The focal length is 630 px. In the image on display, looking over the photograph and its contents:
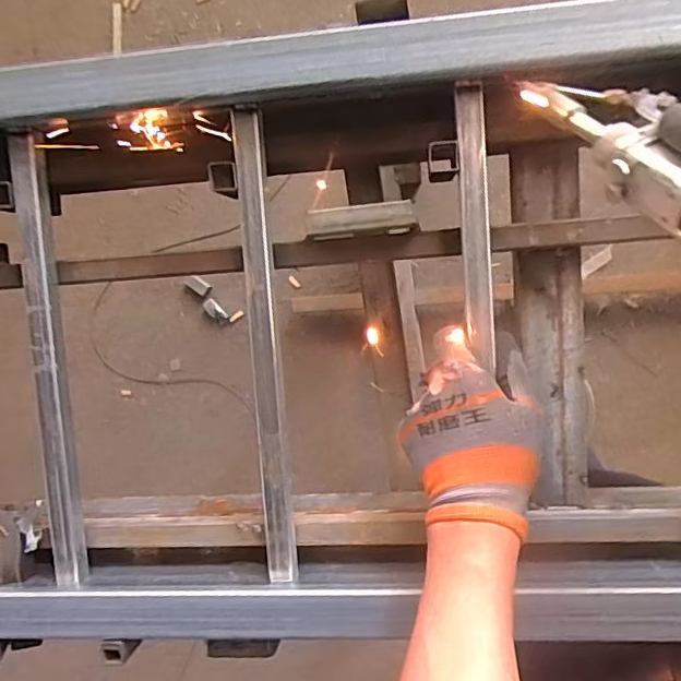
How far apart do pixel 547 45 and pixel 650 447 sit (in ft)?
3.52

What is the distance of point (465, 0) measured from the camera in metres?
1.27

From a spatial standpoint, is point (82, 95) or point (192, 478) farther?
point (192, 478)

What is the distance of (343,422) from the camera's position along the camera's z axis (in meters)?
1.38

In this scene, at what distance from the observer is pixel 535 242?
0.47 metres

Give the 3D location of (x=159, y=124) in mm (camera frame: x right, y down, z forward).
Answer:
(-147, -175, 509)

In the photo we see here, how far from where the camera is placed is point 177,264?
510 mm

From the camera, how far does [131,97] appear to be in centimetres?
46.1

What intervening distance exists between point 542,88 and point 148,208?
3.897 ft

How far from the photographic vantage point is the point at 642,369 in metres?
1.26

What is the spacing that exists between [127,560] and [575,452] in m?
0.39

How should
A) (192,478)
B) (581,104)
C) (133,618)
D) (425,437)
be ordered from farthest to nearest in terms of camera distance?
(192,478) > (133,618) > (425,437) > (581,104)

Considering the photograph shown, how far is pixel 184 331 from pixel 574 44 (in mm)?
1137

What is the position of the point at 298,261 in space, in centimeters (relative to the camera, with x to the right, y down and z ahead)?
(-3.4, -6.4, 50.3)

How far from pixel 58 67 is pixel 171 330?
996 mm

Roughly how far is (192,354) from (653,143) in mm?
1209

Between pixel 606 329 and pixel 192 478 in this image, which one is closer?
pixel 606 329

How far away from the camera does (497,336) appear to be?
46.2cm

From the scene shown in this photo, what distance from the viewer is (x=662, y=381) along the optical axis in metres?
1.26

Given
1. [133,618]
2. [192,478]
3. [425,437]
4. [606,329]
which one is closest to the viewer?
[425,437]

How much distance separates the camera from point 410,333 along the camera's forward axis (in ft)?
3.58

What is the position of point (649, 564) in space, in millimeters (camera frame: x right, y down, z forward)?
(235, 171, 476)

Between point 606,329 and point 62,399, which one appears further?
point 606,329
